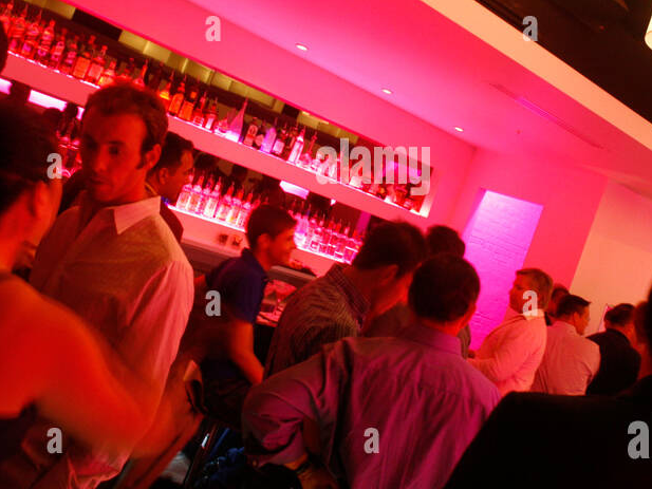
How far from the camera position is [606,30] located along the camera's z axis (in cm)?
479

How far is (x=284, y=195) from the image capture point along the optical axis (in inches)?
270

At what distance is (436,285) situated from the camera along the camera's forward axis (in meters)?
2.21

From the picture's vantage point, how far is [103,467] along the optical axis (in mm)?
1776

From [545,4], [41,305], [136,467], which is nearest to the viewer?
[41,305]

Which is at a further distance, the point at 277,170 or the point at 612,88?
the point at 277,170

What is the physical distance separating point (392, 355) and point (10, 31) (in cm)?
423

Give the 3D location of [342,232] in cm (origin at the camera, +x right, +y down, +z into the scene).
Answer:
(16, -11, 729)

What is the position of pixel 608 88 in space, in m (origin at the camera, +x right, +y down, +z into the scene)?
(1.71, -0.94, 4.84)

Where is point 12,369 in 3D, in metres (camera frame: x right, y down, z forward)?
(-0.46, 0.18, 1.24)

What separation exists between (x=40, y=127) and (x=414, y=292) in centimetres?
117

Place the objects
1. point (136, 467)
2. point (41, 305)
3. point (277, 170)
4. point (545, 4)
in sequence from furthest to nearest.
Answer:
point (277, 170), point (545, 4), point (136, 467), point (41, 305)

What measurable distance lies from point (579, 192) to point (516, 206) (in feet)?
2.16

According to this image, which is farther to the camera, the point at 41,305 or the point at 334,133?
the point at 334,133

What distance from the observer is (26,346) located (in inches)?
49.2

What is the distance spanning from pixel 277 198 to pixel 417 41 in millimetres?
2537

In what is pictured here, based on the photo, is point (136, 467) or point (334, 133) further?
point (334, 133)

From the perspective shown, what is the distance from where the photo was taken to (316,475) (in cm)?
219

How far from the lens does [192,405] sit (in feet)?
6.18

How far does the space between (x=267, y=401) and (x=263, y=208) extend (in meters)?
1.46

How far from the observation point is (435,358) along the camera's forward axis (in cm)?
219

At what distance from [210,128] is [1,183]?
16.7ft

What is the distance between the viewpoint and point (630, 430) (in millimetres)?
1241
